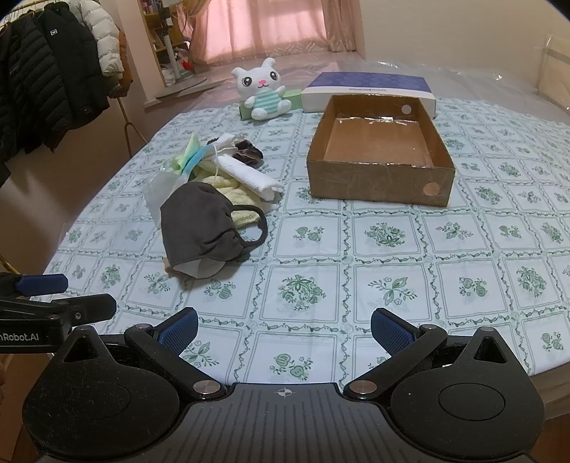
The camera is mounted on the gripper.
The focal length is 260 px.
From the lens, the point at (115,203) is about 20.1 inches away.
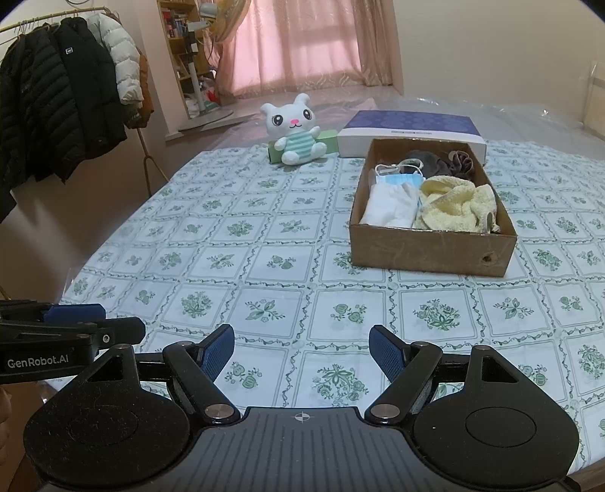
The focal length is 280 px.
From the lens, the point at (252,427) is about 2.1 inches away.
